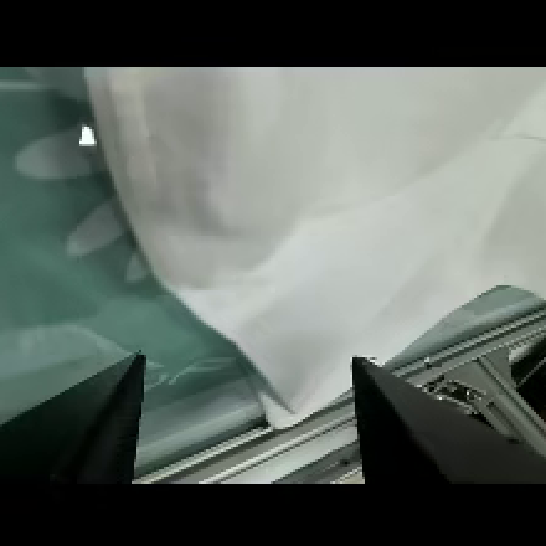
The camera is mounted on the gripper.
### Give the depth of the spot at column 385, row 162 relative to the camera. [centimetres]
~18.9 cm

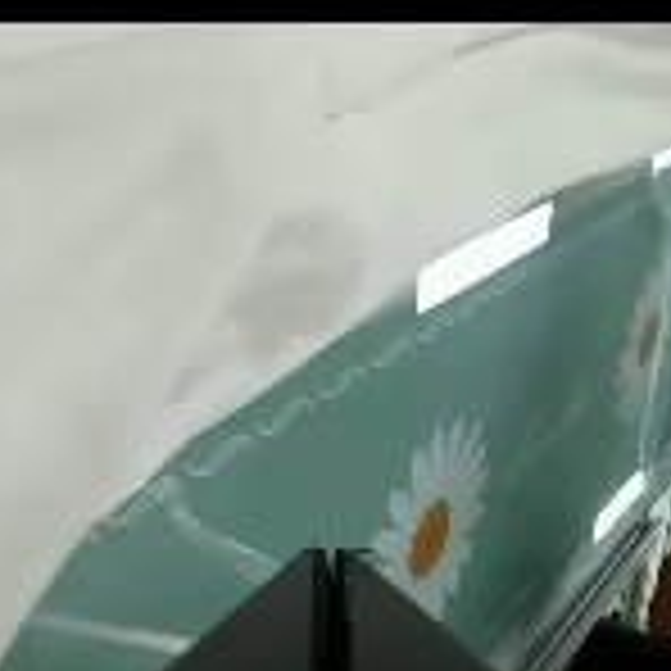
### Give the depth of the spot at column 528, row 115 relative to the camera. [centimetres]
~46.7 cm

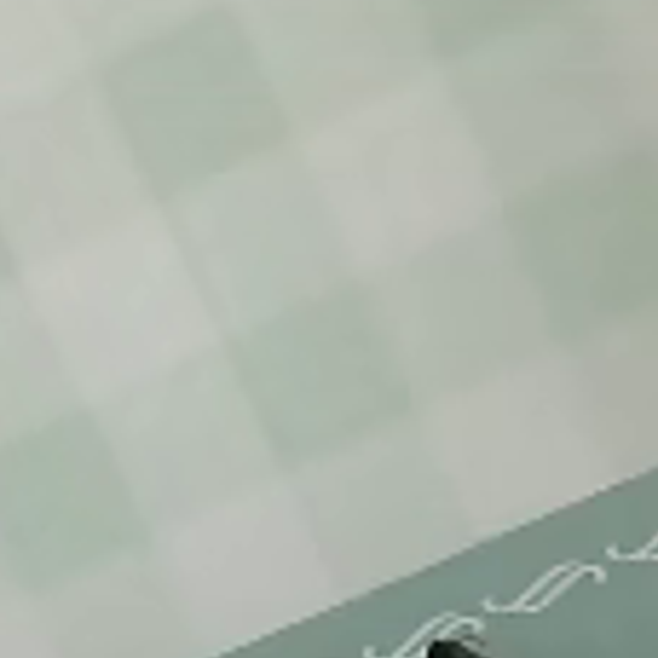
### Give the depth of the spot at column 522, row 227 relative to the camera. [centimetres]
~35.7 cm

